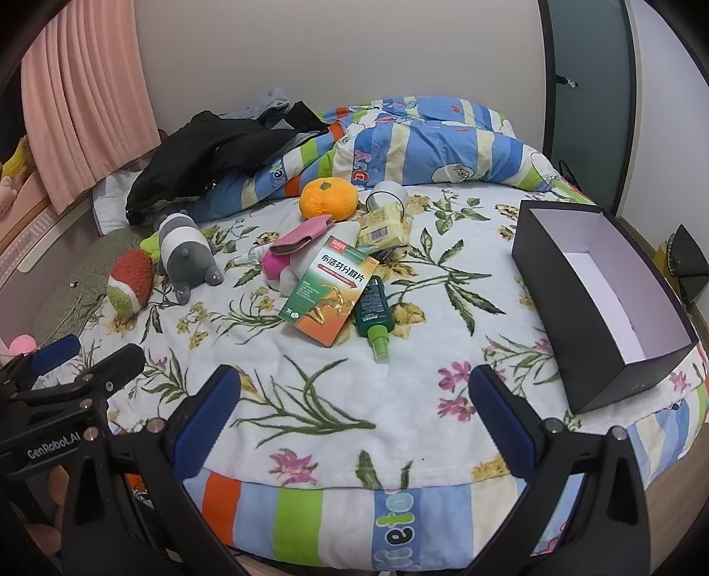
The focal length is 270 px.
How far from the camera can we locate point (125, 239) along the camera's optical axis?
29.08 inches

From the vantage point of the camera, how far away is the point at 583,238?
0.398 metres

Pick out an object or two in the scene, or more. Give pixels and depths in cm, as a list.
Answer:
- flowered blanket (310, 390): 32.0 cm

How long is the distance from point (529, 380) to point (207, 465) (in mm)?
416

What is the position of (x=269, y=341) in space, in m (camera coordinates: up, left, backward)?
(-0.080, 0.130, -0.387)

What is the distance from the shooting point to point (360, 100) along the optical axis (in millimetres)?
1081

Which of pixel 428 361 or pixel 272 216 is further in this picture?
pixel 272 216

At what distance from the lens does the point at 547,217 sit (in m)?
0.390

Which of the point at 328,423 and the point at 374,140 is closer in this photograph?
the point at 328,423

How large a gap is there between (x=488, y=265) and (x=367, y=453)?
1.199ft

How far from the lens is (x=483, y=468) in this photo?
21.5cm

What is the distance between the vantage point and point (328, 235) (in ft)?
1.437

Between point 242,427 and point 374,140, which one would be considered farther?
point 374,140

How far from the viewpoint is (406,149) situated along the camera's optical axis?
654mm

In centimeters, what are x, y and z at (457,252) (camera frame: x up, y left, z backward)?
(6.7, -18.9, -47.9)

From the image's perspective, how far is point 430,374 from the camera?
31.2 cm

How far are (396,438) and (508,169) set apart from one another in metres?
0.719

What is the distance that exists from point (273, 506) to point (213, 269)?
47.7cm
